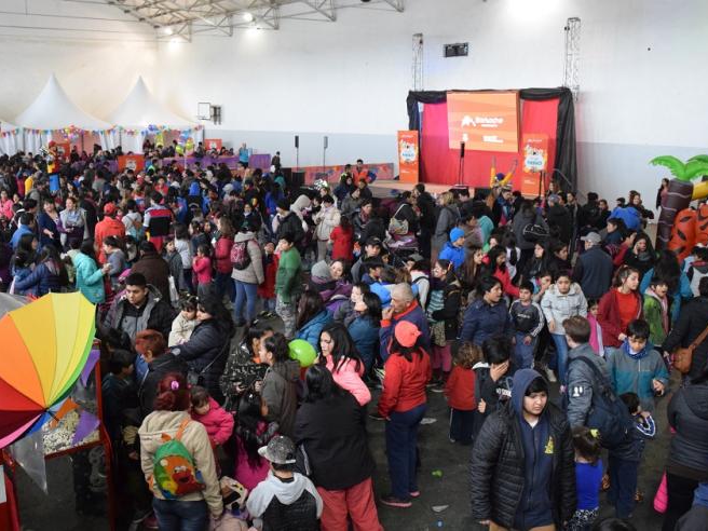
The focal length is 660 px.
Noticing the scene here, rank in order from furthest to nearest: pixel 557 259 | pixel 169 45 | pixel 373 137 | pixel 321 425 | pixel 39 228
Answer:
pixel 169 45, pixel 373 137, pixel 39 228, pixel 557 259, pixel 321 425

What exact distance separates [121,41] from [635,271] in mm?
30453

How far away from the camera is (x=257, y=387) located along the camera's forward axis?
416cm

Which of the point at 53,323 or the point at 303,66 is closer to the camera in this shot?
the point at 53,323

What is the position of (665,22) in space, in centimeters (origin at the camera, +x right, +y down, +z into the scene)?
(671, -525, 1456)

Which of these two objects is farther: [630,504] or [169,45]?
[169,45]

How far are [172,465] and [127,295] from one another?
2191 millimetres

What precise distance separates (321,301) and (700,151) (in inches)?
490

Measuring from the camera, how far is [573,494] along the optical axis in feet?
10.9

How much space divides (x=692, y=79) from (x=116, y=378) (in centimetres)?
1421

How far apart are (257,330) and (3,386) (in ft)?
6.31

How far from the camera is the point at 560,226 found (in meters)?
9.52

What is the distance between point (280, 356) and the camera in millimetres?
4027

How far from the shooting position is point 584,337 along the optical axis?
406cm

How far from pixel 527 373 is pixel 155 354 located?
2.33 meters

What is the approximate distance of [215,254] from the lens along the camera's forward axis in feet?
25.6

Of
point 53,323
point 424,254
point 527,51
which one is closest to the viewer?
point 53,323

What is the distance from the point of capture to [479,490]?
3.21m

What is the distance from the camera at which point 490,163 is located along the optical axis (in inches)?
715

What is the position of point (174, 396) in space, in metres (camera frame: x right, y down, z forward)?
(-0.94, 0.69, 3.42)

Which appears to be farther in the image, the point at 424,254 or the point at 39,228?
the point at 424,254

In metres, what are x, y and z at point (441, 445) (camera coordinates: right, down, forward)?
(0.72, 1.48, 5.47)

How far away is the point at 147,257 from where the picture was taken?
6635mm
